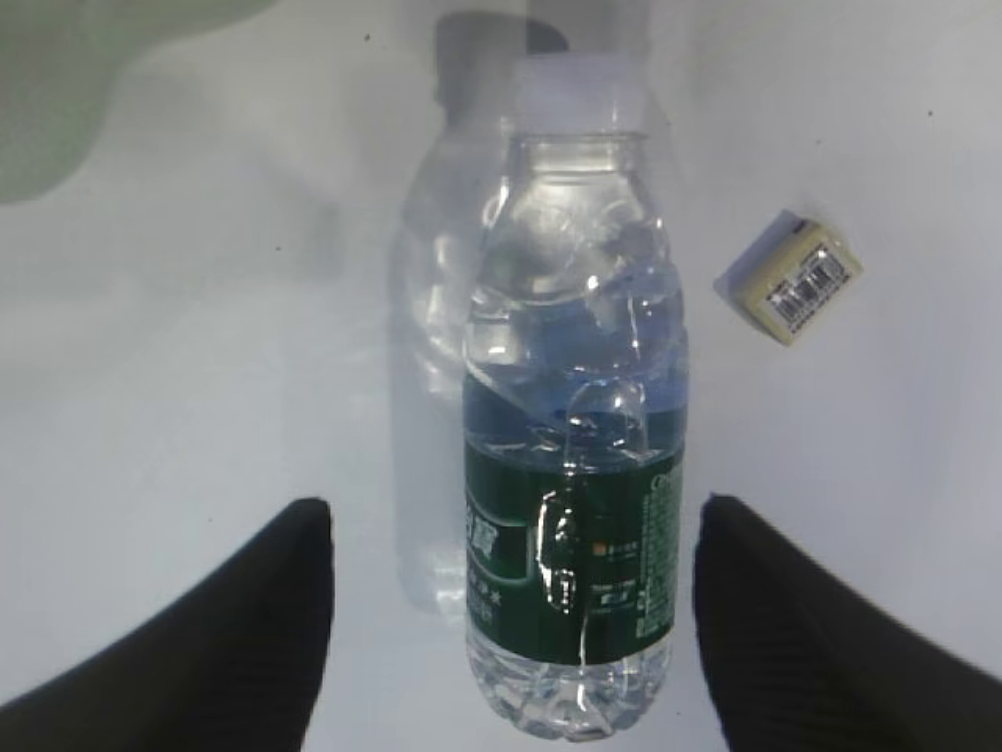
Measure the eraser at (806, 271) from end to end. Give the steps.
Real span ≈ 3.3 cm
Edges: (758, 321), (840, 237)
Apparent span = √((840 − 758)² + (321 − 237)²) = 117 px
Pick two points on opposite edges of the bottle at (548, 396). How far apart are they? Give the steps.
Real span ≈ 5.7 cm
Edges: (462, 394), (686, 401)
Apparent span = √((686 − 462)² + (401 − 394)²) = 224 px
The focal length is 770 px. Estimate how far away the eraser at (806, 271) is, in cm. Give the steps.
Distance from the camera = focal length × real span ÷ apparent span = 770 × 3.3 ÷ 117 = 21.7 cm
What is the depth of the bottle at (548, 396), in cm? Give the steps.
Distance from the camera = focal length × real span ÷ apparent span = 770 × 5.7 ÷ 224 = 19.6 cm
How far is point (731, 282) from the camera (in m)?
0.236
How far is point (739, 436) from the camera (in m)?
0.252
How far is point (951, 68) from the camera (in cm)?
22.5
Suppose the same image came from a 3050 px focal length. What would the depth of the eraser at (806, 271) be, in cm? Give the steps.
Distance from the camera = focal length × real span ÷ apparent span = 3050 × 3.3 ÷ 117 = 86.0 cm
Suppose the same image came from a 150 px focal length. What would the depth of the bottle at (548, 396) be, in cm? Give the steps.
Distance from the camera = focal length × real span ÷ apparent span = 150 × 5.7 ÷ 224 = 3.8 cm
